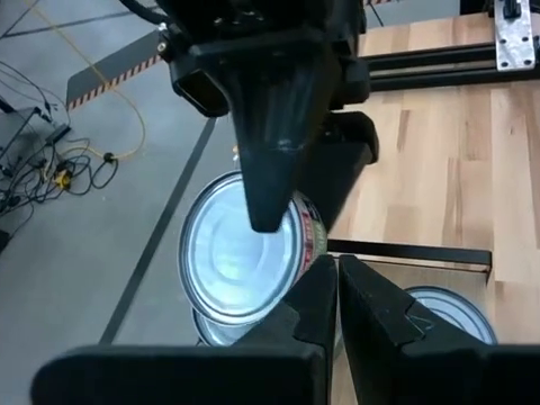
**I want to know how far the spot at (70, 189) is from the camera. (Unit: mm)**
2344 mm.

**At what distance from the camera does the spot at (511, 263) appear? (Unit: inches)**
15 in.

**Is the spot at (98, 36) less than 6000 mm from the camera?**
Yes.

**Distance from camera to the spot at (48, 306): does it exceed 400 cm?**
No.

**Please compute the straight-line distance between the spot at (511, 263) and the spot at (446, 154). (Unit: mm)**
179 mm.

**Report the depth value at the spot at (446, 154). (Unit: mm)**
502 mm.

